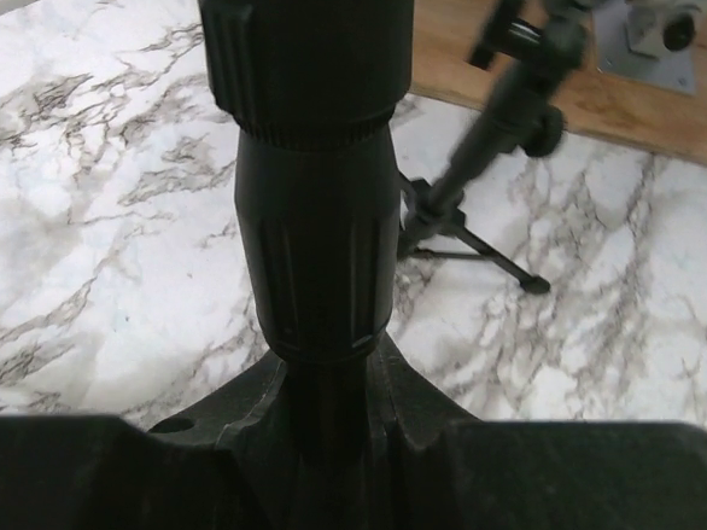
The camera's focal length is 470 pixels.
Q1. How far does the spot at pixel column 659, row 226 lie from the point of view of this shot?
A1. Somewhere near 38.6 centimetres.

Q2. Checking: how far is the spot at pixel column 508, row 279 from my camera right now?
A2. Somewhere near 34.1 centimetres.

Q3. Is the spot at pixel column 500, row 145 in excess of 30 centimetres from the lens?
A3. nope

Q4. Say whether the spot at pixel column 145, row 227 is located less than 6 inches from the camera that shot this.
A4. nope

